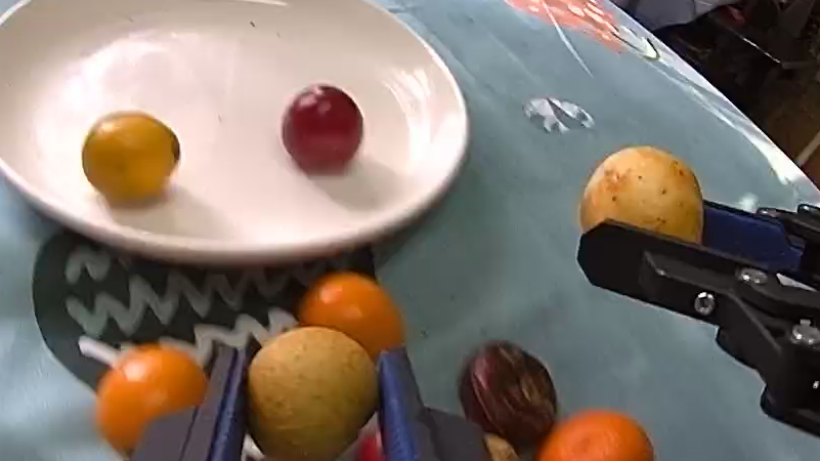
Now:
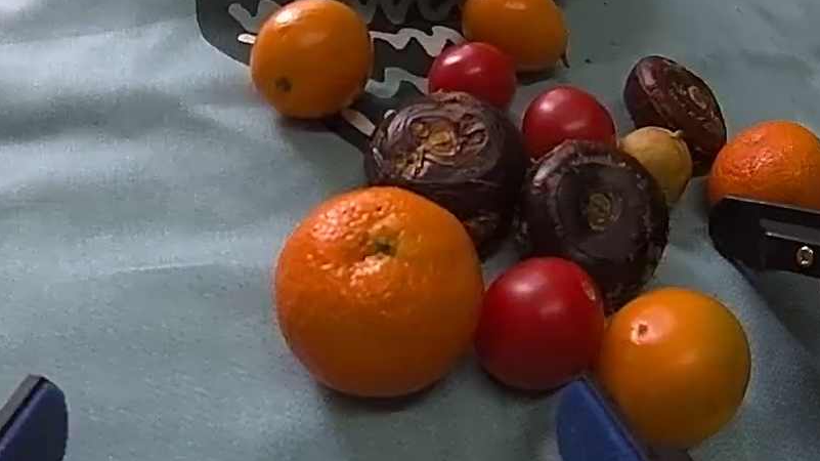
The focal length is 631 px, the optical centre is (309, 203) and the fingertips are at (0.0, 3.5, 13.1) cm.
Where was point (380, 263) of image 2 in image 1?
out of view
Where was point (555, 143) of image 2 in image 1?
out of view
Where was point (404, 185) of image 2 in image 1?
out of view
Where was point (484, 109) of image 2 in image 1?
out of view
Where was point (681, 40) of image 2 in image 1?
[521, 278]
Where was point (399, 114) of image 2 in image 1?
out of view
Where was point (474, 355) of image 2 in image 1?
out of view
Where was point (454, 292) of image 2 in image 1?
out of view
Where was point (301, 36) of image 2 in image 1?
[145, 396]
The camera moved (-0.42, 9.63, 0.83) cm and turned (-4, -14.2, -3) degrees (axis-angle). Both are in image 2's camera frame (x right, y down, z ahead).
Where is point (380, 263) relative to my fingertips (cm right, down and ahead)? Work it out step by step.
In image 1: out of view, so can't triangulate
Estimated depth ~ 12.1 cm
Right of the camera = (x - centre x) * depth / focal length = (380 - 309) * 12.1 / 631 = 1.4 cm
Down from the camera = (y - centre y) * depth / focal length = (263 - 203) * 12.1 / 631 = 1.2 cm
Offset = (right, down, depth) - fingertips = (1.4, 1.2, 12.1) - (0.0, 3.5, 13.1) = (1.4, -2.3, -1.0) cm
Is that point where the fingertips would close? no
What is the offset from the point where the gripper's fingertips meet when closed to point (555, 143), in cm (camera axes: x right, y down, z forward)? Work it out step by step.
In image 1: out of view, so can't triangulate
Estimated depth ~ 17.2 cm
Right of the camera ~ 7.1 cm
Down from the camera ~ -1.7 cm
Offset = (right, down, depth) - fingertips = (7.1, -1.7, 17.2) - (0.0, 3.5, 13.1) = (7.1, -5.2, 4.1) cm
Is that point where the fingertips would close? no
